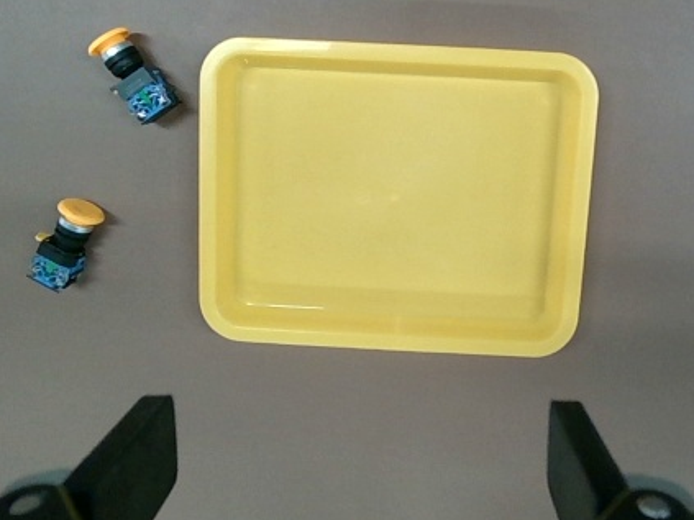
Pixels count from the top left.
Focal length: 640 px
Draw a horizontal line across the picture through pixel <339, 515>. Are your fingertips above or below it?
above

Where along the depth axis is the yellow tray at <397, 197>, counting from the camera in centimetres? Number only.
56.9

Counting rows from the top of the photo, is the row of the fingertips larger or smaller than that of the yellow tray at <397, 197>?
larger

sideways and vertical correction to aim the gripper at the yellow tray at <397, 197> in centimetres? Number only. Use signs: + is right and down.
0.3, -0.1

